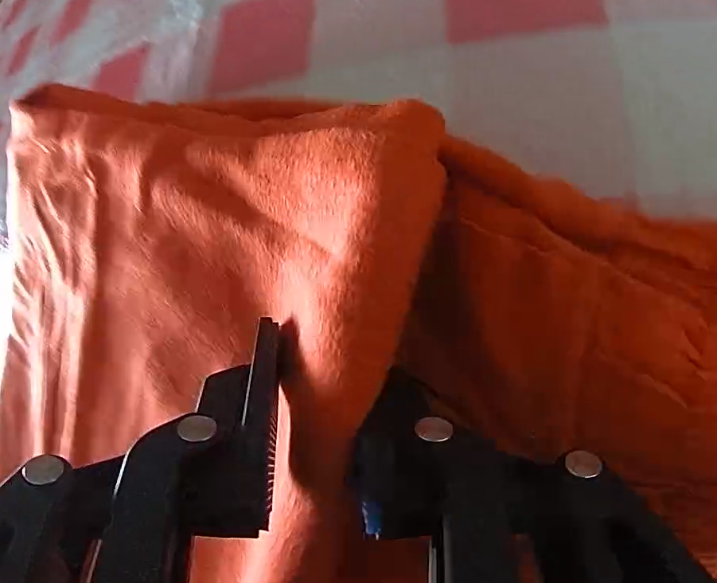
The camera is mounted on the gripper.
point x=376, y=236 z distance from camera:
3.7 inches.
measured depth of point x=543, y=354:
4.2 inches.
depth at point x=208, y=322:
5.5 inches.
larger camera distance point x=5, y=78 or point x=473, y=446:
Point x=5, y=78.
greater camera distance (point x=11, y=397, point x=255, y=409):
Point x=11, y=397.
spatial distance point x=255, y=409 to point x=11, y=397:
8.1 inches.
